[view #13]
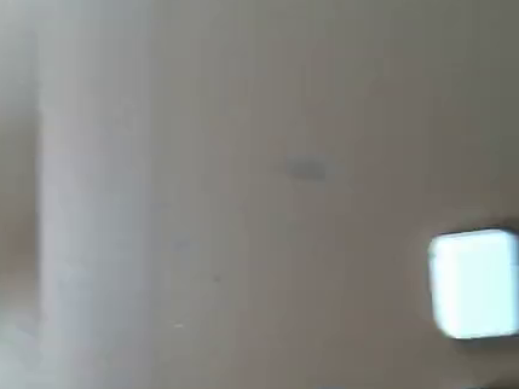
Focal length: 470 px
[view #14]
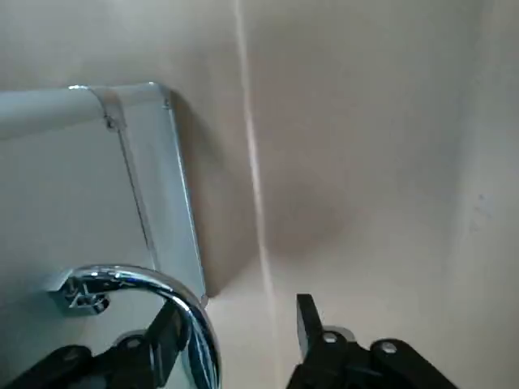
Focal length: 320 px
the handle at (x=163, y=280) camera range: 13.7 cm.
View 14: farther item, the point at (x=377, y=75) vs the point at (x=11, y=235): The point at (x=377, y=75).
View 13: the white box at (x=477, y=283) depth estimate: 48.7 cm.
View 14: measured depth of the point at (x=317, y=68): 24.3 cm.
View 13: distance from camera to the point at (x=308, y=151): 51.4 cm.
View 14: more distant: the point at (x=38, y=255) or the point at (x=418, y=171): The point at (x=418, y=171).
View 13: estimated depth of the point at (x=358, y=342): 52.5 cm.
